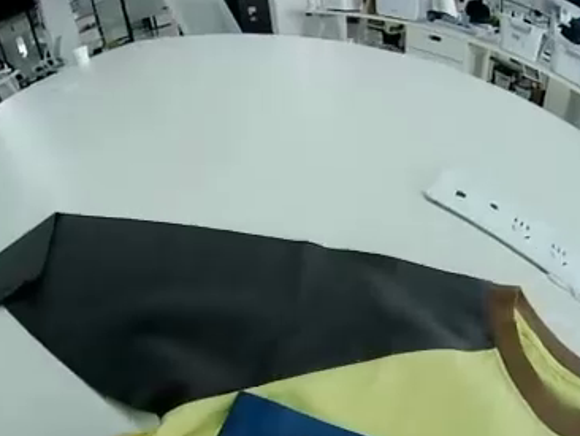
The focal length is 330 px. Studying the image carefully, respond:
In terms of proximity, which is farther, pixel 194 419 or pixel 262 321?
pixel 262 321

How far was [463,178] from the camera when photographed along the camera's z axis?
29.2 cm

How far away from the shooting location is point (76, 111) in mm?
508

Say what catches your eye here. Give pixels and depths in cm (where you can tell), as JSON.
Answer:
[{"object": "brown collar", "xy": [557, 371]}, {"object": "white power strip", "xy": [544, 262]}, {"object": "dark sleeve", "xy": [208, 300], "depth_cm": 18.0}]

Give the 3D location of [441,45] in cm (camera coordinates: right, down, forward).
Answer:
(93.8, -106.2, 167.1)

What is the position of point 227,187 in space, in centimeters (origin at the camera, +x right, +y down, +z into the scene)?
(-5.0, -2.5, 27.0)

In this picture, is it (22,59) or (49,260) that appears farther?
(22,59)

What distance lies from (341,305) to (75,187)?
0.918 feet

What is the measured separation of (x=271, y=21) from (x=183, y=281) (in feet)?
8.119

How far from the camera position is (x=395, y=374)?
0.144 metres

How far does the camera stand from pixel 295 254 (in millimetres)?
210

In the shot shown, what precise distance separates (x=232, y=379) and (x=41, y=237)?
215 mm

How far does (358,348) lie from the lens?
15.7 cm

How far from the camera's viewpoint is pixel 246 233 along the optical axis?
8.86 inches

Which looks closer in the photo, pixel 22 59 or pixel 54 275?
pixel 54 275

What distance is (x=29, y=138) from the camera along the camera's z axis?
1.454 feet

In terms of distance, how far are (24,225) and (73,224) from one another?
6.8 centimetres

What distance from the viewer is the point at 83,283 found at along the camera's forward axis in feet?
0.622
